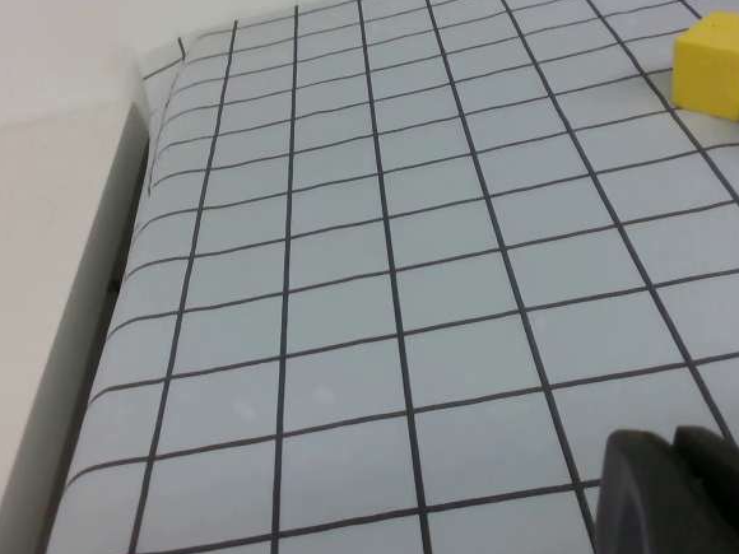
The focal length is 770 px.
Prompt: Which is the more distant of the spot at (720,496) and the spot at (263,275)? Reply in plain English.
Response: That would be the spot at (263,275).

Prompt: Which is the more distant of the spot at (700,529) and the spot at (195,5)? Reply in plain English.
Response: That would be the spot at (195,5).

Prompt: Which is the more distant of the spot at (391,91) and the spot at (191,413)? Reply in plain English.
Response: That would be the spot at (391,91).

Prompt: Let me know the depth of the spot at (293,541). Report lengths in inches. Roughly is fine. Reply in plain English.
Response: 10 inches, roughly.

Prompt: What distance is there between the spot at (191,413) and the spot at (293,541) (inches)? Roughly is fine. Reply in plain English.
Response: Around 3 inches, point to point.

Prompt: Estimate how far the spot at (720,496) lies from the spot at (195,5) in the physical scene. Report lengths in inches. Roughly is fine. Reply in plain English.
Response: Around 24 inches.

